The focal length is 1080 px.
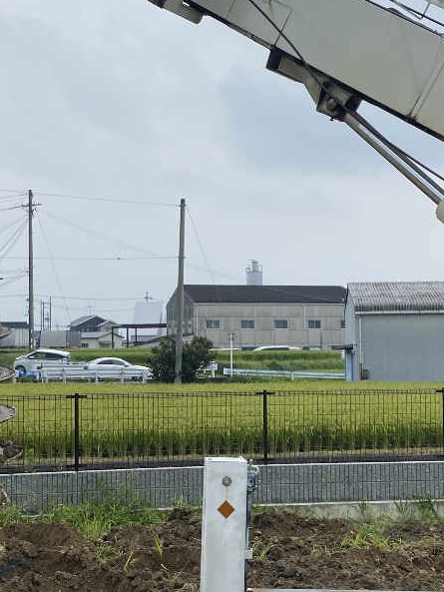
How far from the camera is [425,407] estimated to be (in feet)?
56.1

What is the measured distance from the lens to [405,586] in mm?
9177

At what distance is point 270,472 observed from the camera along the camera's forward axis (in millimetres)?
13235

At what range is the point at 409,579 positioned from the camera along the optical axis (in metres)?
9.34

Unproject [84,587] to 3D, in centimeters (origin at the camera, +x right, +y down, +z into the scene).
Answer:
(-109, 232, 851)

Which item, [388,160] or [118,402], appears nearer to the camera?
[388,160]

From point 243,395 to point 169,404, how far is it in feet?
3.77

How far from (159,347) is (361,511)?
25.4 metres

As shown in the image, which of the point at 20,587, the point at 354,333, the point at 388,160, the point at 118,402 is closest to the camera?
the point at 388,160

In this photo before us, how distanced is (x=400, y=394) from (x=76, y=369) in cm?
2234

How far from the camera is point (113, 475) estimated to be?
12.8 meters

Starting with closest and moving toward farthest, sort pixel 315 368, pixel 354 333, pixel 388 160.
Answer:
pixel 388 160, pixel 354 333, pixel 315 368

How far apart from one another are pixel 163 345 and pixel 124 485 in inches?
981

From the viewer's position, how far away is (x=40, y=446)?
14.7 m

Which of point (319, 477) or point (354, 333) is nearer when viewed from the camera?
point (319, 477)

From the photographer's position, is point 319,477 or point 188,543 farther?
point 319,477

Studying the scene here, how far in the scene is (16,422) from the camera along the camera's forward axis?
15415 mm

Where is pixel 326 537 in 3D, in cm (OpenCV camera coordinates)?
(109, 252, 1122)

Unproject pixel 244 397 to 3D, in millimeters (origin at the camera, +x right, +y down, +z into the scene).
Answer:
(355, 1581, 16709)

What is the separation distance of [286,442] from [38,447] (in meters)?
3.58

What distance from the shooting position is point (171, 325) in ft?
257

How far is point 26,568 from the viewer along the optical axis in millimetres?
8916

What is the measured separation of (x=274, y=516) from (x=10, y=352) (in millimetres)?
52443
